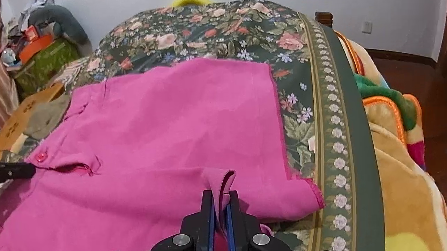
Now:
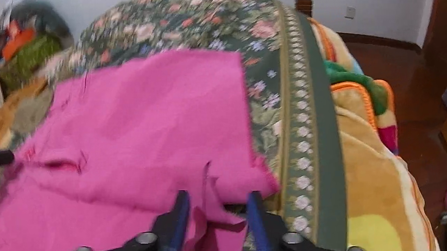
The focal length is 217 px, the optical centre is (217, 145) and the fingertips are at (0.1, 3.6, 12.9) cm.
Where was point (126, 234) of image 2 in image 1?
[150, 242]
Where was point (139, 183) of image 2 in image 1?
[161, 193]
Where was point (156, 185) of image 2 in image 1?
[180, 197]
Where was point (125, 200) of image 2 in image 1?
[145, 210]
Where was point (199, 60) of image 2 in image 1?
[228, 70]
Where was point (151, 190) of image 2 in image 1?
[176, 202]
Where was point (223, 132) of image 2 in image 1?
[256, 146]
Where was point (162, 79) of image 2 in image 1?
[189, 87]
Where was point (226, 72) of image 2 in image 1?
[257, 83]
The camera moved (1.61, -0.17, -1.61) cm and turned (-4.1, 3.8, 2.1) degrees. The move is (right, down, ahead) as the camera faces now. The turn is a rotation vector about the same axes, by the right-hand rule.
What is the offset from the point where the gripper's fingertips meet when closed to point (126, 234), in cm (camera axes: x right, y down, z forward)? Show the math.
In image 1: (150, 242)
Lens distortion: too large to triangulate
Estimated depth ~ 14.6 cm
Right of the camera ~ -7.0 cm
Down from the camera ~ 6.9 cm
From the fingertips = (right, down, depth) - fingertips = (-7.0, 6.9, 14.6) - (0.1, 3.6, 12.9) = (-7.1, 3.3, 1.7) cm
Between the fingers? no
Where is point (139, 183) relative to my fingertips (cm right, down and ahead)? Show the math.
In image 1: (161, 193)
Lens distortion: too large to triangulate
Estimated depth ~ 16.7 cm
Right of the camera ~ -6.4 cm
Down from the camera ~ 3.1 cm
From the fingertips = (right, down, depth) - fingertips = (-6.4, 3.1, 16.7) - (0.1, 3.6, 12.9) = (-6.5, -0.5, 3.8) cm
Between the fingers? no
